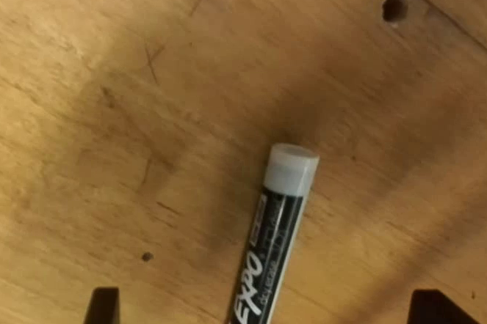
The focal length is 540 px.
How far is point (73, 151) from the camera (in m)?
0.210
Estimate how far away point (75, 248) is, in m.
0.227
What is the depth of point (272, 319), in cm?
24.3
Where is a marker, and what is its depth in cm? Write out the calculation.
Pixel: (263, 275)
Edges: (239, 267), (283, 280)
Size in pixels = √((283 − 239)² + (280 − 267)²) = 46 px
Actual size ≈ 1.8 cm
Distance from the camera = focal length × actual size ÷ size in pixels = 540 × 1.8 ÷ 46 = 21.1 cm
